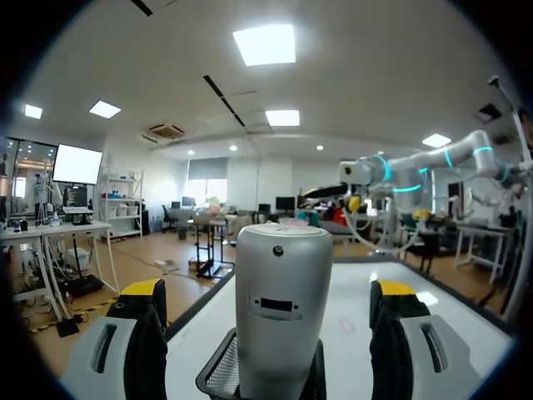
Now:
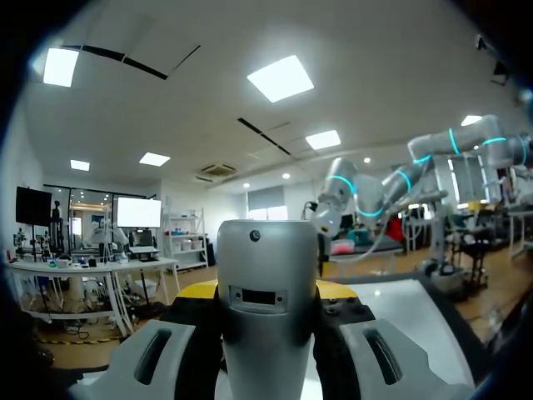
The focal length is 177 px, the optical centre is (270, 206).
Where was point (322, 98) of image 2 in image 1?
[300, 77]
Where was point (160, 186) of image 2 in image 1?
[104, 141]
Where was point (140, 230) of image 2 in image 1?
[75, 186]
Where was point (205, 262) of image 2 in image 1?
[139, 230]
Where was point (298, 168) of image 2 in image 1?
[248, 142]
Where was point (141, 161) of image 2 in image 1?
[91, 110]
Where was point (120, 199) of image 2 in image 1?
[60, 147]
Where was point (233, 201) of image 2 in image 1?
[174, 167]
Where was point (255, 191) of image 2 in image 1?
[198, 159]
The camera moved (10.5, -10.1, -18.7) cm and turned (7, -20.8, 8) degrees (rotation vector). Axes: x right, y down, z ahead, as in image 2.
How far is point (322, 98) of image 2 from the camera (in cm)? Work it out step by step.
Same point in image 1: (300, 77)
Lens distortion: too large to triangulate
Depth by eye: about 202.1 cm
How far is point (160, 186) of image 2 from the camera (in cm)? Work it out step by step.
Same point in image 1: (104, 141)
Lens distortion: too large to triangulate
Depth by eye: about 427.7 cm
